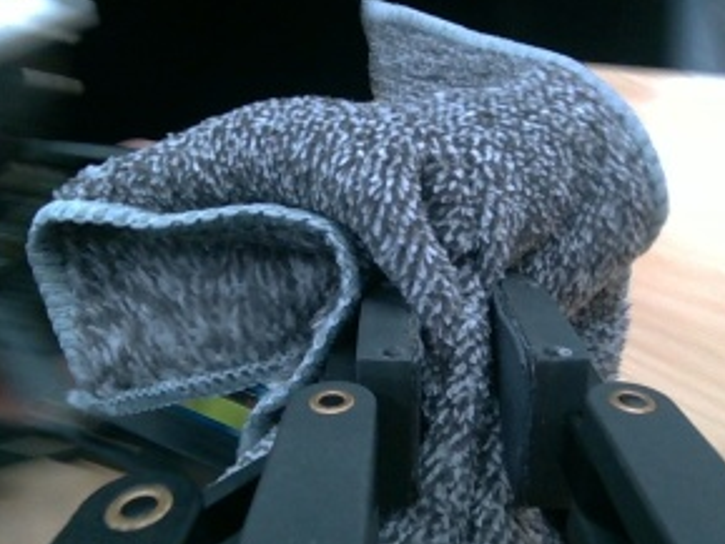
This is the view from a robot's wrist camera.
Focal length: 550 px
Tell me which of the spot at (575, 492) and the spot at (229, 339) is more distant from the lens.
the spot at (229, 339)
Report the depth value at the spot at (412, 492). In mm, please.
76 mm
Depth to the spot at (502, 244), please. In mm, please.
88 mm
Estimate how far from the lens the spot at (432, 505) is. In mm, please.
78 mm
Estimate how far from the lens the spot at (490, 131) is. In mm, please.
92 mm
